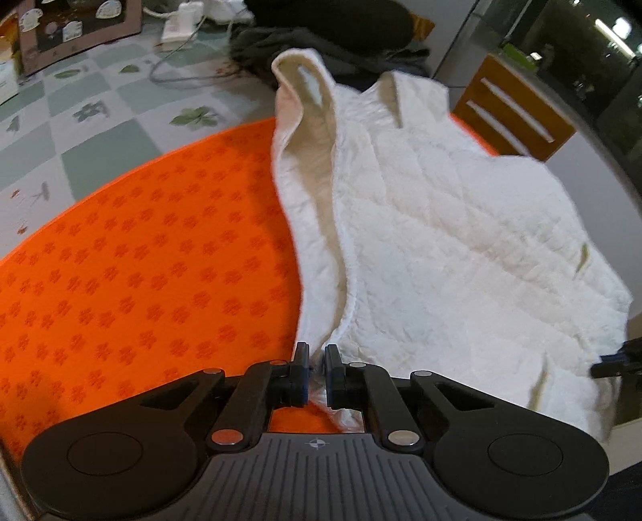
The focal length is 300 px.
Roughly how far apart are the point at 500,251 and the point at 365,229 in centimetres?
15.4

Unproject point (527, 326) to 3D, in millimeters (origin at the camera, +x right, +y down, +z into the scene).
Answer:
(206, 48, 241)

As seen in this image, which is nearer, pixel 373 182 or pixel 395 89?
pixel 373 182

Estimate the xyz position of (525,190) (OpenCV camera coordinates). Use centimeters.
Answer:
(26.5, -11.1, 30.4)

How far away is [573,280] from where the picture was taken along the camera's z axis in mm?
295

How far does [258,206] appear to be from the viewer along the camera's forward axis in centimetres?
24.1

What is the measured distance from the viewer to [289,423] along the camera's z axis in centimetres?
16.1

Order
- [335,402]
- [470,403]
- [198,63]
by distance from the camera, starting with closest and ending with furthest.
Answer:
[470,403], [335,402], [198,63]

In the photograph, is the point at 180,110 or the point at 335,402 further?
the point at 180,110

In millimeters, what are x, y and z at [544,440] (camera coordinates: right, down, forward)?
(56, 40, 50)

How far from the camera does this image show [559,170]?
121.0 centimetres

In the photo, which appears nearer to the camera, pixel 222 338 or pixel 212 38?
pixel 222 338

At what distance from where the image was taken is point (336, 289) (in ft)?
0.645

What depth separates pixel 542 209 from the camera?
0.995 feet

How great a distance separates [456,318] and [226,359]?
174 millimetres

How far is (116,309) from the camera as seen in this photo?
0.168 m

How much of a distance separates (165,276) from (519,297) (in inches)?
12.40

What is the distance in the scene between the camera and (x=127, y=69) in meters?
0.305

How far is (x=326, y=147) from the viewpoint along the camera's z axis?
0.223 m

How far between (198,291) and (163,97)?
0.897ft

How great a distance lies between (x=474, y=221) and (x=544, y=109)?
93.5cm

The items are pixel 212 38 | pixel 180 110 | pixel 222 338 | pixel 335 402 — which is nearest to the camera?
pixel 335 402

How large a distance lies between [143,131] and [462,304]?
35.4cm
